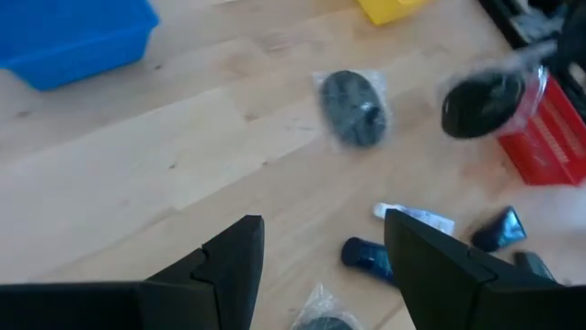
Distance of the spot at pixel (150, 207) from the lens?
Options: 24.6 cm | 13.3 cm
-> 24.6 cm
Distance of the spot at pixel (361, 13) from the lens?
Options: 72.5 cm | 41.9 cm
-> 41.9 cm
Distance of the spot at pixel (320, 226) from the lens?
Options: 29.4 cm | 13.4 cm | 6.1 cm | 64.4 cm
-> 29.4 cm
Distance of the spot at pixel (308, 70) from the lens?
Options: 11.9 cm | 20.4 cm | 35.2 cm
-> 35.2 cm
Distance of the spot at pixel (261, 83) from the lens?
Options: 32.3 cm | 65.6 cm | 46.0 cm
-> 32.3 cm
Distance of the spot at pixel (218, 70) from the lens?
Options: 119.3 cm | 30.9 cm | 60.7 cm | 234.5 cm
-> 30.9 cm
